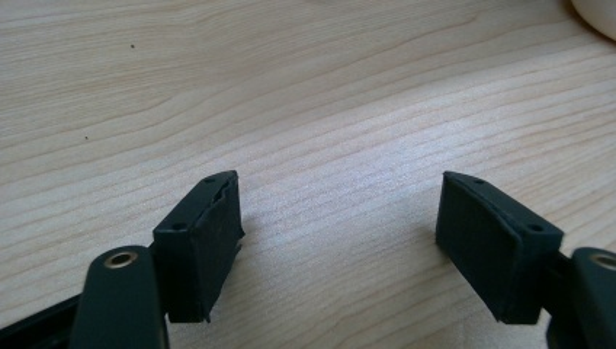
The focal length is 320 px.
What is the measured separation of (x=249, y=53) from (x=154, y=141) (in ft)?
0.20

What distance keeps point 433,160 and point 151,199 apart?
106mm

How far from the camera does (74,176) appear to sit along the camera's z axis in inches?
4.68

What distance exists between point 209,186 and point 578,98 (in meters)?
0.16

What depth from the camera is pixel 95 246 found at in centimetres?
10.6

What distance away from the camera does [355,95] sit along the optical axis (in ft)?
0.45

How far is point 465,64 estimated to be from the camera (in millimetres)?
147

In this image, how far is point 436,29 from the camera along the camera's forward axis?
16.0cm

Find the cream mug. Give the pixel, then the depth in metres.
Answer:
(599, 15), 0.151 metres

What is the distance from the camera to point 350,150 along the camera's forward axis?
124mm

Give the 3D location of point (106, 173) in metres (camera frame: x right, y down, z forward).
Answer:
(-0.077, 0.000, 0.119)

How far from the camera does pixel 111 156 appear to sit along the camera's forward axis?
0.404 ft

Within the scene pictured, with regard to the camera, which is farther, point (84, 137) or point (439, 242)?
point (84, 137)

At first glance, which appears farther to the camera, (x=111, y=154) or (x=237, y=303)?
(x=111, y=154)

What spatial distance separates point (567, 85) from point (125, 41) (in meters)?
0.21

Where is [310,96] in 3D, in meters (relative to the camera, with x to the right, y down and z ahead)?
(0.001, -0.034, 0.138)

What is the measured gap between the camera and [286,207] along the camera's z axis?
0.11m

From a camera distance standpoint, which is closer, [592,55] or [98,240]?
[98,240]
